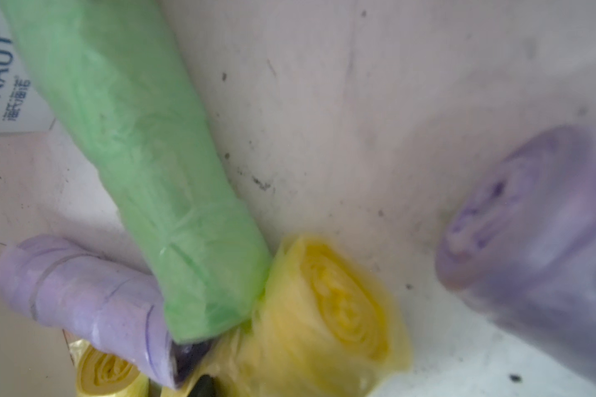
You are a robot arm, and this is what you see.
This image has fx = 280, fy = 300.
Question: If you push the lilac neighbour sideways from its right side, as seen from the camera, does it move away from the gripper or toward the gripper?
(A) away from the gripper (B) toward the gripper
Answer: A

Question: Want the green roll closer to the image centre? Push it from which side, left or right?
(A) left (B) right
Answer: A

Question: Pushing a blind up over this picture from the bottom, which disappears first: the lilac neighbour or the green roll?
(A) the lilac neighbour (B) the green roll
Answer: A

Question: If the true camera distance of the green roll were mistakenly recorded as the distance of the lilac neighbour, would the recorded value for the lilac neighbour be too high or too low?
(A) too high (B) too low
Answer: B

